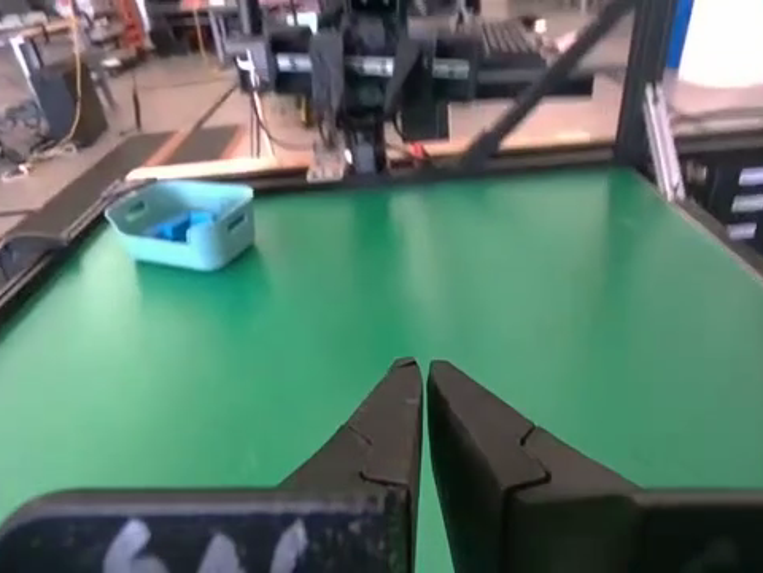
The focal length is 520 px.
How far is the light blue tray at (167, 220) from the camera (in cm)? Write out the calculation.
Real span ≈ 17.1 cm
Opposite edges: (106, 219), (254, 230)
Span in the image = sqrt((254 - 106)^2 + (230 - 219)^2) = 148 px
Distance = focal length * real span / span in the image = 520 * 17.1 / 148 = 60.1 cm
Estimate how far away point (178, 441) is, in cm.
36.8
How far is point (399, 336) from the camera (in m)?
0.45
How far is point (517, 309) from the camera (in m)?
0.47
